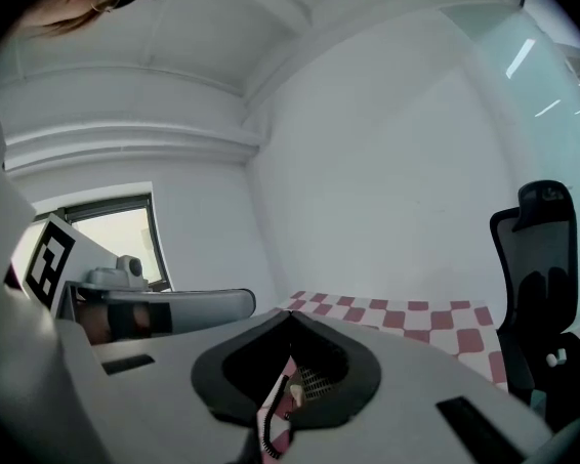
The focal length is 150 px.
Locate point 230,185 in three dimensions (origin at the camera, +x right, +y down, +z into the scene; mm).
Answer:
(-659, -509, 1612)

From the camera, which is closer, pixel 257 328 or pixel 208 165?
pixel 257 328

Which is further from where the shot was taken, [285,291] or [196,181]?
[285,291]

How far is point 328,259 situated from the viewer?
1.267 metres

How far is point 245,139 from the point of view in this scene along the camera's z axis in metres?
1.379

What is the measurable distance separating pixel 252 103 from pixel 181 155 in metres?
1.161

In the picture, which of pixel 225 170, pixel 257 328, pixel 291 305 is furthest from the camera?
pixel 225 170

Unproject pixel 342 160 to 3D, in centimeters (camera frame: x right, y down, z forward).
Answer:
(38.4, -52.5, 104.2)

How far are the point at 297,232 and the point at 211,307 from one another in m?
1.355

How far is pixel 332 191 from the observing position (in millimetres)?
1142

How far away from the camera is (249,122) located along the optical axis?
1619mm

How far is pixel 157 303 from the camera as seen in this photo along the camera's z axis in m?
0.069

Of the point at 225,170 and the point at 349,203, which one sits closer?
the point at 349,203

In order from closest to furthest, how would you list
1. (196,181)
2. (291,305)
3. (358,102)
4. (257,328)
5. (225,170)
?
(257,328)
(291,305)
(358,102)
(196,181)
(225,170)

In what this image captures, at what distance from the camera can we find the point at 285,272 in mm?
1647

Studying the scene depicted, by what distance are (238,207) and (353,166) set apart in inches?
47.94

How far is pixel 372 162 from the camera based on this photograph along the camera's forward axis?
916 mm

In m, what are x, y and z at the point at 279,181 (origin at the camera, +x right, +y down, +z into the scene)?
(-0.105, -0.491, 1.475)

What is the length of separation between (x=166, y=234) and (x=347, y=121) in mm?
1659

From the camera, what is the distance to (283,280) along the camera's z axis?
1.690 m

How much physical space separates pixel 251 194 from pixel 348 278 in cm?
138.2

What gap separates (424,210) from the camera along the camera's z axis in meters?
0.764

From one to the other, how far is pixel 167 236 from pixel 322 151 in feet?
4.698
